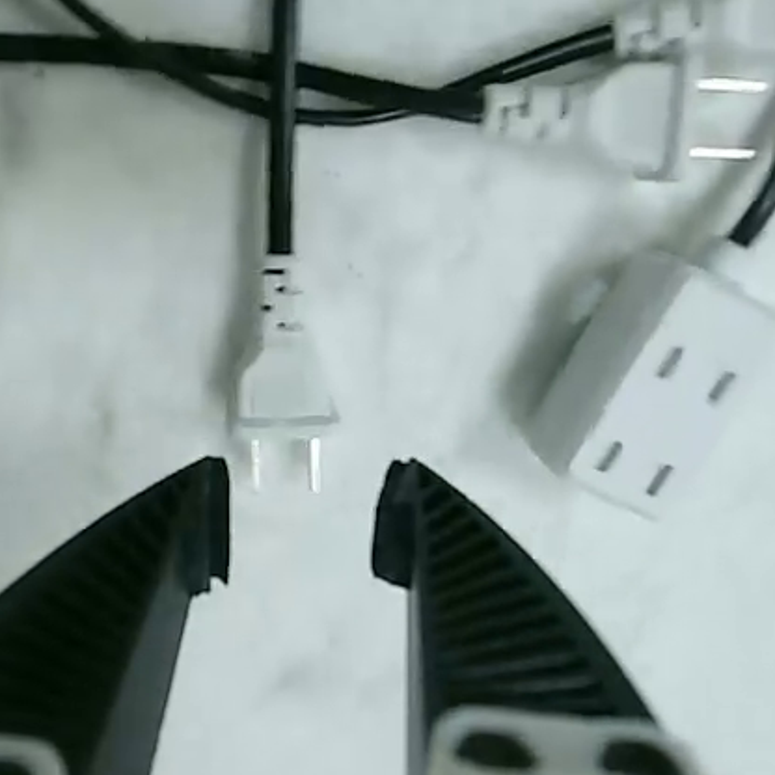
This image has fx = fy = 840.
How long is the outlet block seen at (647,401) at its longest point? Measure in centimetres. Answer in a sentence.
Tip to tip, the outlet block seen at (647,401) measures about 4.5 centimetres.
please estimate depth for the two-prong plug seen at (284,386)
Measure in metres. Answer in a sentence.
The two-prong plug seen at (284,386) is at a depth of 0.177 metres.
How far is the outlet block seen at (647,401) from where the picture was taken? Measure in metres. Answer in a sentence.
Measured from the camera, the outlet block seen at (647,401) is 0.163 metres away.
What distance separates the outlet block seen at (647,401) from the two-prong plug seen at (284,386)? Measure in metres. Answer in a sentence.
The outlet block seen at (647,401) and the two-prong plug seen at (284,386) sit about 0.072 metres from each other.
